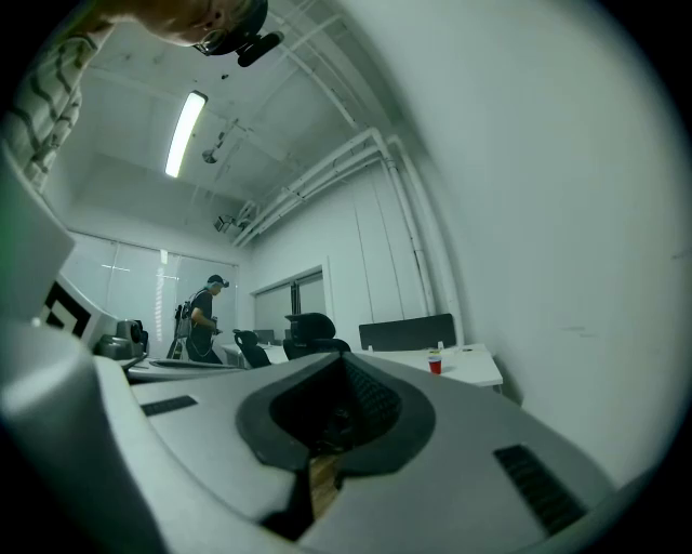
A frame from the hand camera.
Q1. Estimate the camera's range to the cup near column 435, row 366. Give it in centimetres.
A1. 64.9 centimetres

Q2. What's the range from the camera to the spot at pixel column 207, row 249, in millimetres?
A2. 2632 millimetres

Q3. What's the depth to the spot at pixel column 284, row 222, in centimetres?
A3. 262.4 centimetres

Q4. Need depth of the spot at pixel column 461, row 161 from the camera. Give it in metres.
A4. 0.671 metres

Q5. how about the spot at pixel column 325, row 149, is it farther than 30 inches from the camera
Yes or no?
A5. yes

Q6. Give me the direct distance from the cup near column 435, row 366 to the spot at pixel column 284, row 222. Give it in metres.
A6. 2.787 metres

